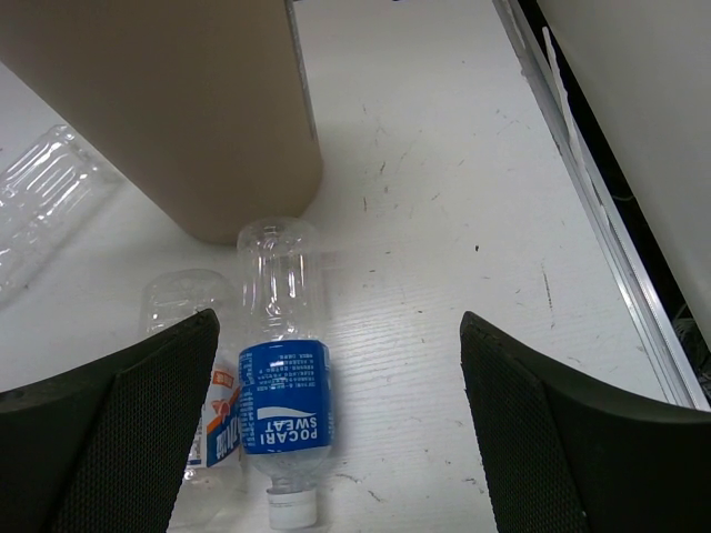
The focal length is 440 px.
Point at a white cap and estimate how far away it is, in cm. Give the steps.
Location: (292, 511)
Edges: (268, 512), (316, 508)
Size in pixels = √((316 − 268)² + (512 − 508)²) = 48 px
Physical size ≈ 3.0 cm
Distance from the camera = focal length × physical size / size in pixels = 440 × 3.0 / 48 = 27.5 cm
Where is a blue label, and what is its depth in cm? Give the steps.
Location: (284, 396)
Edges: (281, 341), (288, 451)
Size in pixels = √((288 − 281)² + (451 − 341)²) = 110 px
Physical size ≈ 6.8 cm
Distance from the camera = focal length × physical size / size in pixels = 440 × 6.8 / 110 = 27.2 cm
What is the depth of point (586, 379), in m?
0.09
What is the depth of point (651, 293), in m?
0.36
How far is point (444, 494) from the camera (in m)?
0.29
